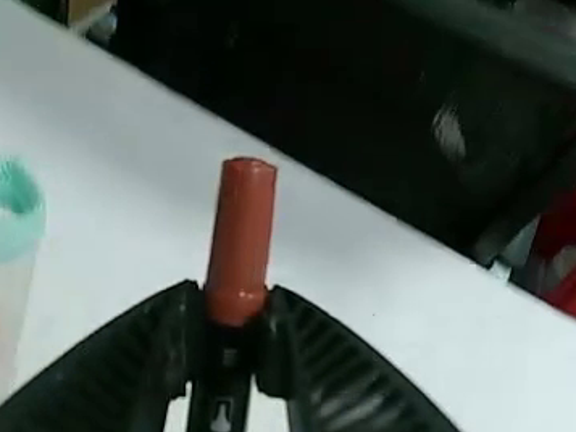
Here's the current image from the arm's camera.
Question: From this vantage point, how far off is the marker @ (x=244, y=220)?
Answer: It's roughly 13.6 cm from the lens.

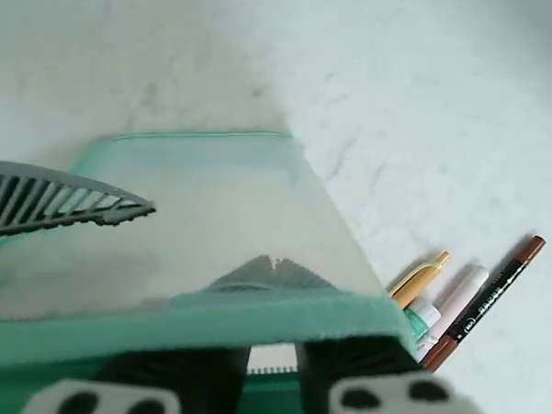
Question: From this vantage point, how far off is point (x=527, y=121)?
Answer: It's roughly 24.8 cm from the lens.

